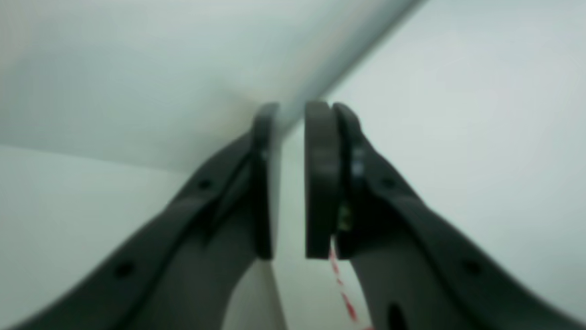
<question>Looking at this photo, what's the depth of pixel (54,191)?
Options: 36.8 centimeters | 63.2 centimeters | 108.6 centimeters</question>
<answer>63.2 centimeters</answer>
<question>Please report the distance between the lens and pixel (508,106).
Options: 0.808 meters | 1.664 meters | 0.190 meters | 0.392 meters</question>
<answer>0.392 meters</answer>
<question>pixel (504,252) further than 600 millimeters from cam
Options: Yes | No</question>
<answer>No</answer>
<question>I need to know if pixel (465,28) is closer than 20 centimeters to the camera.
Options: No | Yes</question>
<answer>No</answer>
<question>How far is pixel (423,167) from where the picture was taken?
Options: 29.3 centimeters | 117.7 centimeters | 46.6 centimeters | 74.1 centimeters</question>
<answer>46.6 centimeters</answer>
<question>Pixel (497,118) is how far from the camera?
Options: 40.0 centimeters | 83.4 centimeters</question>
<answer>40.0 centimeters</answer>
